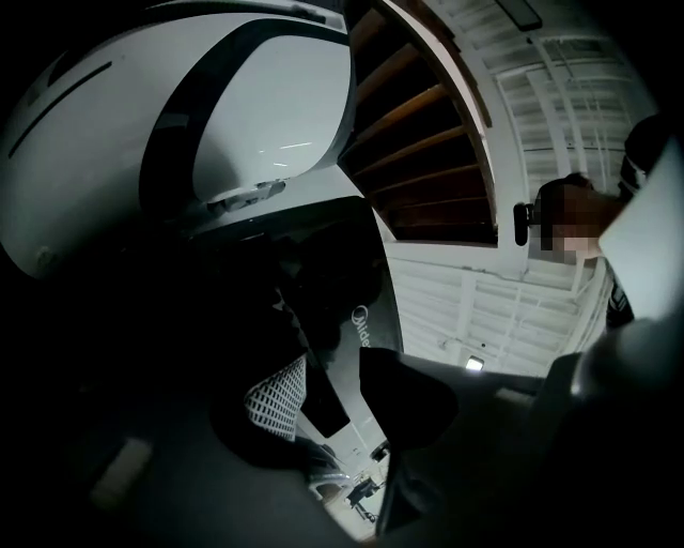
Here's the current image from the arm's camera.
the surface at (x=401, y=267) range from camera (meters) ... 2.46
the surface at (x=390, y=162) range from camera (meters) ... 1.30
the surface at (x=408, y=234) range from camera (meters) ... 2.01
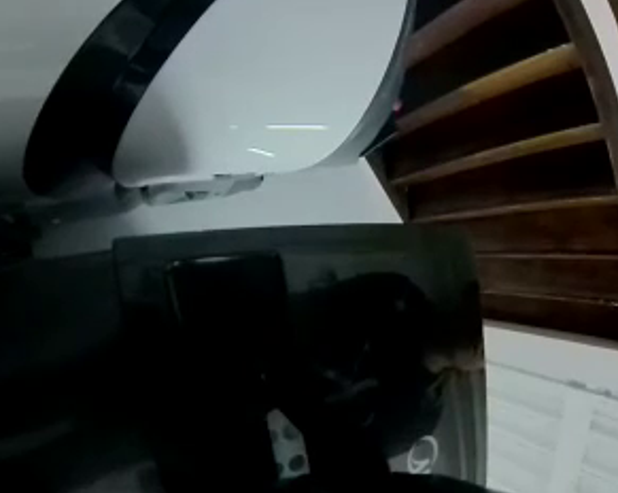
the surface at (x=551, y=409) range from camera (meters) ... 1.50
the surface at (x=578, y=487) range from camera (meters) ... 1.23
the surface at (x=423, y=160) range from camera (meters) ... 1.61
